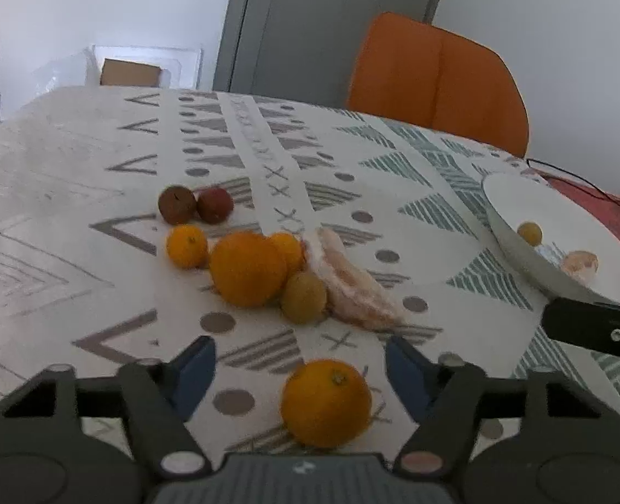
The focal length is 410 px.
[INFO] depth reading for the lone orange located at 326,402 (centimeters): 14.6
[INFO] farther from lens, point 330,392 or point 137,11: point 137,11
[INFO] distance from the lone orange located at 326,402 to point 330,392 (centimeters): 0.4
[INFO] depth to point 141,186 (centimeters): 27.8
[INFO] camera-nearest of point 71,77 and point 3,338: point 3,338
